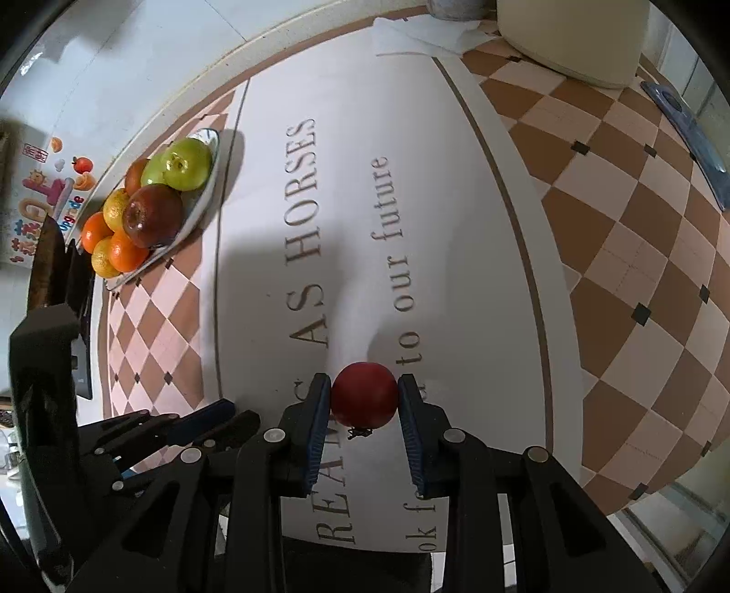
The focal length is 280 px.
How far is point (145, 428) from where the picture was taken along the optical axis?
0.12 metres

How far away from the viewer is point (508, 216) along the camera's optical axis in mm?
142

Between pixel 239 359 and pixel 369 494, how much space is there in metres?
0.13

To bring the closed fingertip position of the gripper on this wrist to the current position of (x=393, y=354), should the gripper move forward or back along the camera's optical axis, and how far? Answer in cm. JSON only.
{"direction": "forward", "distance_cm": 2.5}

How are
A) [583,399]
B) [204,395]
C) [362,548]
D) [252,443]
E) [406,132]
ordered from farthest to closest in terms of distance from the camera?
[204,395] > [406,132] > [362,548] > [583,399] > [252,443]

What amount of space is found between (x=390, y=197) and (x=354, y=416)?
5.13 inches

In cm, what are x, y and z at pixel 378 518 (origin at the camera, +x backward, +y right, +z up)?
(-14.1, 0.9, -13.0)

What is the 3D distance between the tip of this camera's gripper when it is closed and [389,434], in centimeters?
4.1

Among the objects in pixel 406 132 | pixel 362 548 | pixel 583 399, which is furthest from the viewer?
pixel 406 132

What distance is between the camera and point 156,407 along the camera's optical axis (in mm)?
225

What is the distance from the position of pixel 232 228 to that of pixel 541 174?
236 millimetres

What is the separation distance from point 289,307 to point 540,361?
0.510ft

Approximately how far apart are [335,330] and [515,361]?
0.344 feet

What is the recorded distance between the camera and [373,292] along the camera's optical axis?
6.42 inches

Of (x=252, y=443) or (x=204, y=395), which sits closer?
(x=252, y=443)

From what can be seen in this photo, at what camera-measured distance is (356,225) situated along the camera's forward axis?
173 millimetres

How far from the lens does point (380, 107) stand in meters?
0.18

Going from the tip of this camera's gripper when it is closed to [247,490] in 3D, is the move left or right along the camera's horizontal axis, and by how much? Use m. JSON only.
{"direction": "left", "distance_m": 0.028}

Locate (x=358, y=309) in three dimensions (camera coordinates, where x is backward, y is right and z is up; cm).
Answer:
(-16.5, -0.3, 0.0)

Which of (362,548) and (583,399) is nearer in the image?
(583,399)

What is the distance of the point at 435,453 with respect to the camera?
7.0 centimetres

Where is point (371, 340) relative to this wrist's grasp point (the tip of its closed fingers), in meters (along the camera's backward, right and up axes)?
(-0.030, 0.003, 0.019)

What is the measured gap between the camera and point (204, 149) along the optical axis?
192 mm

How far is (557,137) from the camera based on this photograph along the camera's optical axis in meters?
0.13

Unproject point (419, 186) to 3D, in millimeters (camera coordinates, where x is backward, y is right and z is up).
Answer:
(-163, 35, 77)

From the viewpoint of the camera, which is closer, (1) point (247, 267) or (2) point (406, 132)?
(2) point (406, 132)

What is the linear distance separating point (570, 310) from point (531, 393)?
0.164 feet
